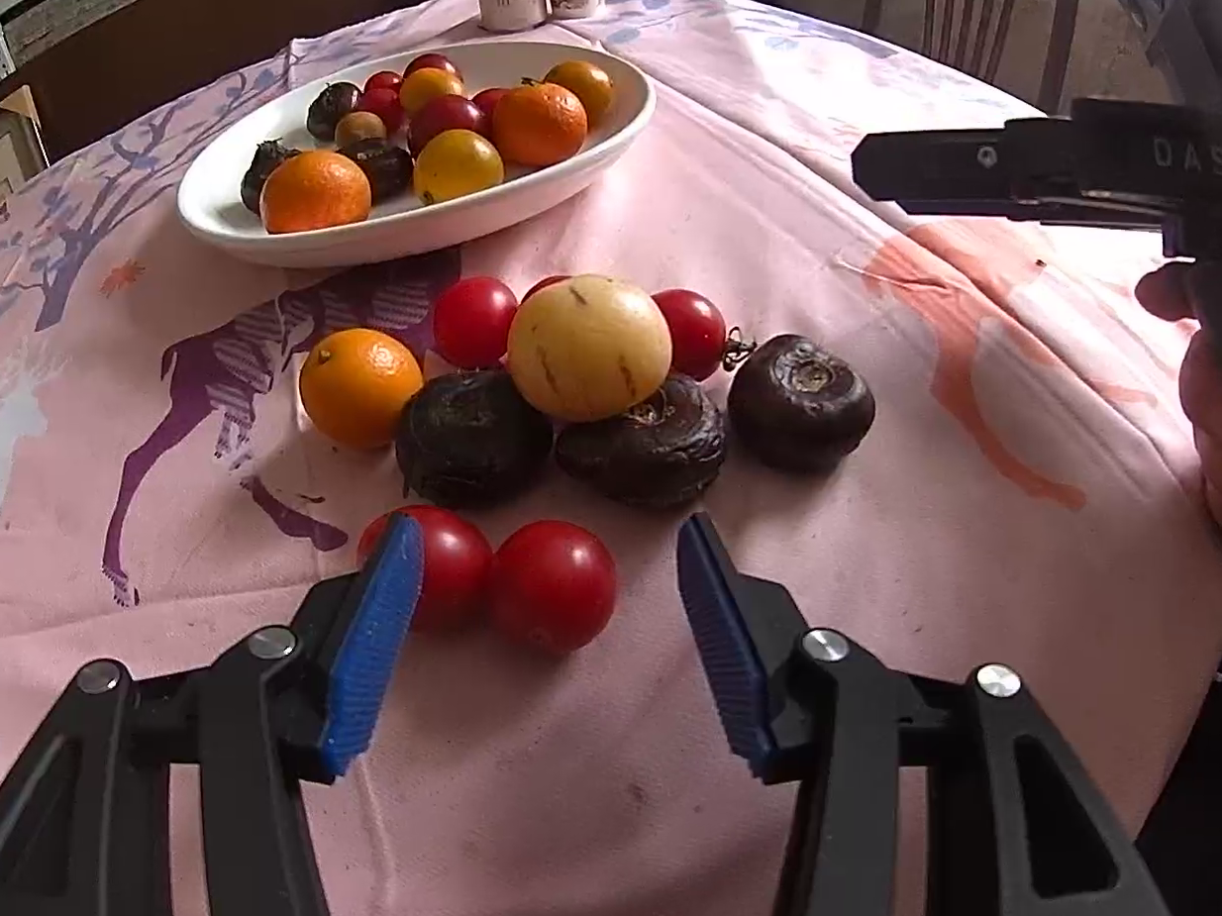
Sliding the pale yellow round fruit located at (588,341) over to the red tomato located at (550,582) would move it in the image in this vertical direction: down.
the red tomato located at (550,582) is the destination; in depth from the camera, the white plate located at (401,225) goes closer
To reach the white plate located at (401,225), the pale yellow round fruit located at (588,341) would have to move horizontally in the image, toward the left.
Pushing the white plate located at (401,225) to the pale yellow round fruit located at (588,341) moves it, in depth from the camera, closer
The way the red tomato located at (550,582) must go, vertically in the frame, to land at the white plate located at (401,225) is up.
